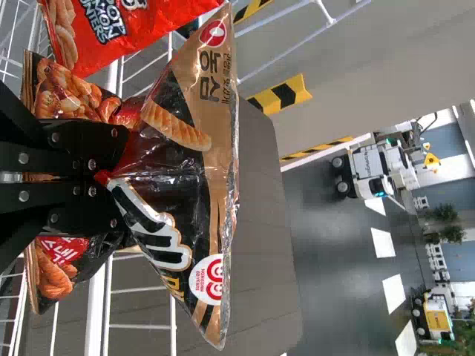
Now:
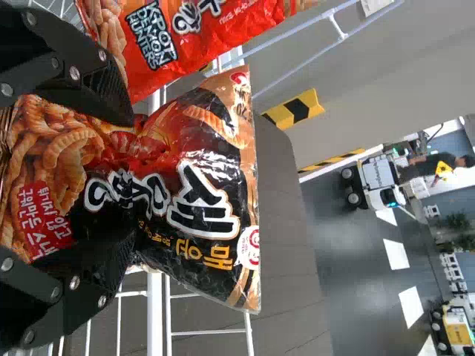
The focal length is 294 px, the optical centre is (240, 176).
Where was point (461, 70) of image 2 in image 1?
[447, 61]
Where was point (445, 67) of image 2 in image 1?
[432, 58]
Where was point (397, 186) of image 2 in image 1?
[386, 176]
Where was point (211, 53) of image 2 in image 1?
[157, 29]
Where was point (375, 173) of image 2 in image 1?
[365, 162]
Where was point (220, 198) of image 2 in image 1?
moved
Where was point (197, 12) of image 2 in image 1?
out of view
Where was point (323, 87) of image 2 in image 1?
[311, 73]
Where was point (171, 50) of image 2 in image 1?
[119, 24]
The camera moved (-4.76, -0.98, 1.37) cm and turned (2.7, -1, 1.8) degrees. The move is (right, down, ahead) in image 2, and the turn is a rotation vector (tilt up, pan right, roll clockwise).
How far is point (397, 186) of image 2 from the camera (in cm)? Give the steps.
Same point in image 1: (386, 176)
Lens distortion: small
Without the rotation = (386, 176) rotated by (-2.7, 1, -1.8) degrees = (393, 185)
Shift in x = 393 - 397 = -4 px, too small to triangulate
Estimated depth: about 379.0 cm
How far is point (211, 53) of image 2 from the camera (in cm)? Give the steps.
Same point in image 1: (157, 29)
Lens distortion: small
Without the rotation = (157, 29) rotated by (-2.7, 1, -1.8) degrees = (160, 49)
Shift in x = 160 - 211 = -51 px
Pixels from centre = 160 - 240 = -80 px
Depth = (focal length * move right - pixels from centre * move ahead) / shift = (294 * (-4.76) - (-80) * 1.37) / (-51) = (-1399.44 - (-109.6)) / (-51) = -1289.84 / (-51) = 25.3 cm
